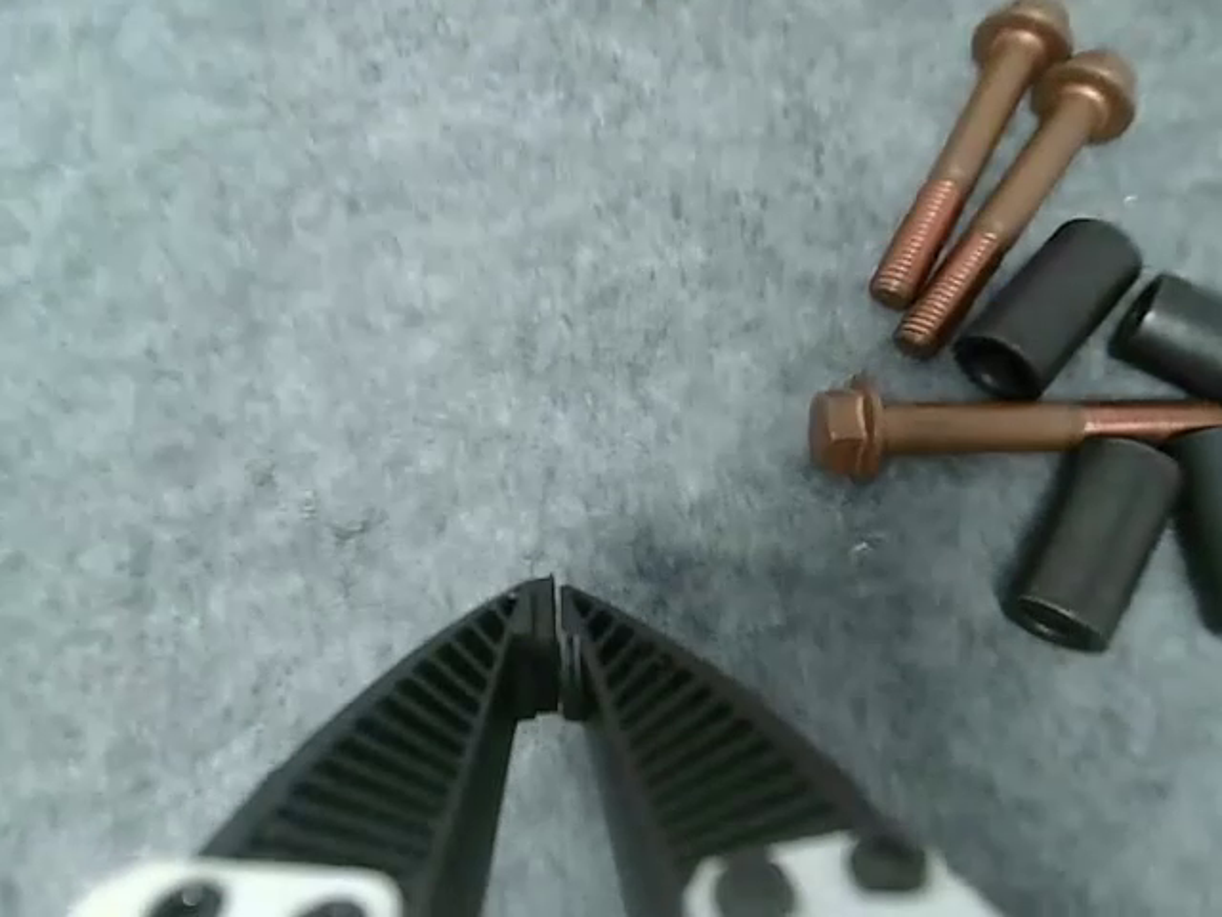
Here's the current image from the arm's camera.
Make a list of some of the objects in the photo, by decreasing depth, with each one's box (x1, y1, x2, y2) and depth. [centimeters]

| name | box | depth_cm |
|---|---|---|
| copper bolt | [871, 0, 1073, 309] | 18.2 |
| copper bolt | [895, 52, 1136, 357] | 17.6 |
| copper bolt | [810, 376, 1222, 480] | 15.4 |

